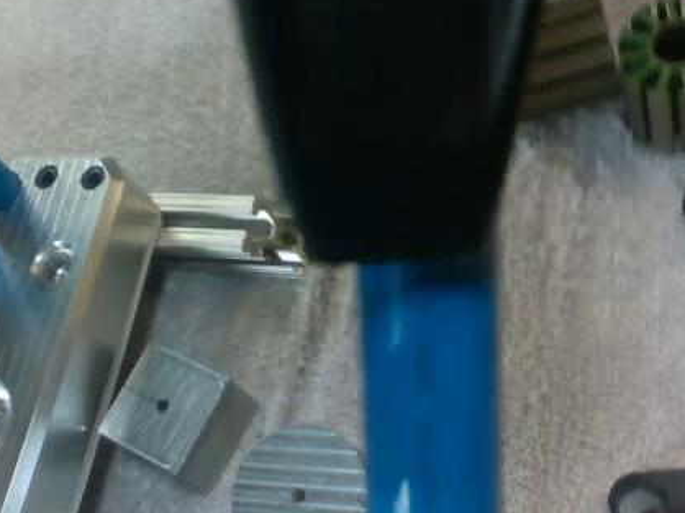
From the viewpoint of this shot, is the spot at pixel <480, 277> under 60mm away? Nope.
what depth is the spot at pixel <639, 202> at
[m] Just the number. 0.364
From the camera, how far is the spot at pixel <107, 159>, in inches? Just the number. 15.1
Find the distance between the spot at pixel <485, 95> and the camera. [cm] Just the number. 9.8
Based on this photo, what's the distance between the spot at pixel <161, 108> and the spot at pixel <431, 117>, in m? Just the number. 0.377
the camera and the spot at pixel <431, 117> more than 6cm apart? Yep.
